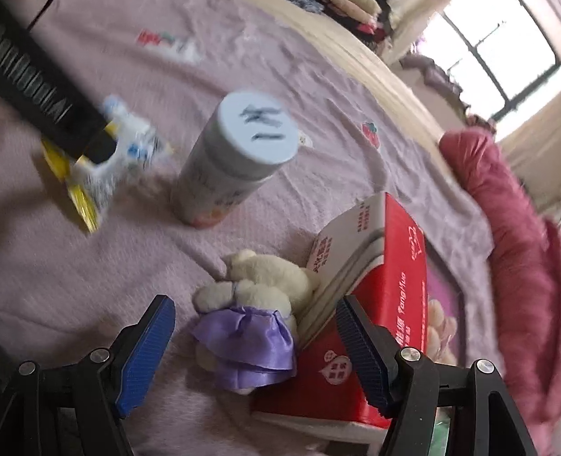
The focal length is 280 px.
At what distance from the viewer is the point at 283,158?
13.5 cm

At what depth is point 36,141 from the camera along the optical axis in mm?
133

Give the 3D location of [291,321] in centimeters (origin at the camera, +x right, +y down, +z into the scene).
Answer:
(0.7, 5.8, 16.3)

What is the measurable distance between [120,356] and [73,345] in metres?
0.080

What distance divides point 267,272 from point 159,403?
0.350ft

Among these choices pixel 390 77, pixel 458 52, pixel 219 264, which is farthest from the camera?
pixel 458 52

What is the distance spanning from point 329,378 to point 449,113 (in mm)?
3208

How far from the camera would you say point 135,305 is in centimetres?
14.1

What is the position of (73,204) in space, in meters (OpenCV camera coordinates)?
(-0.131, -0.015, 0.139)

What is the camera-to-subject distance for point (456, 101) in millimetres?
2299

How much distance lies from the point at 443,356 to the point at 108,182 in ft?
0.996

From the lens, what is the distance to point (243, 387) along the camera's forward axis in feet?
0.421

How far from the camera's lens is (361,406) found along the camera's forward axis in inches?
3.93

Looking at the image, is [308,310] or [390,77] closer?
[308,310]

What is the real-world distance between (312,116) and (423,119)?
1106mm

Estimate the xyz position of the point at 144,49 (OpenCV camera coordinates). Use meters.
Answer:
(-0.152, -0.206, 0.238)

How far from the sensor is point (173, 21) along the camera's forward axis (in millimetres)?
313

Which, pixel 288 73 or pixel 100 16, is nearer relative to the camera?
pixel 100 16

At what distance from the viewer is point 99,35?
206 mm

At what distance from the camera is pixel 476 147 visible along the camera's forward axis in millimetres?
902

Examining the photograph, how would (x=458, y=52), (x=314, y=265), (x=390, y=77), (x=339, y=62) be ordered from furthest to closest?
(x=458, y=52) → (x=390, y=77) → (x=339, y=62) → (x=314, y=265)

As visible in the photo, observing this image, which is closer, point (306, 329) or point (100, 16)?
point (306, 329)

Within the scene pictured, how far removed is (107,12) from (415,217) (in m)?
0.593
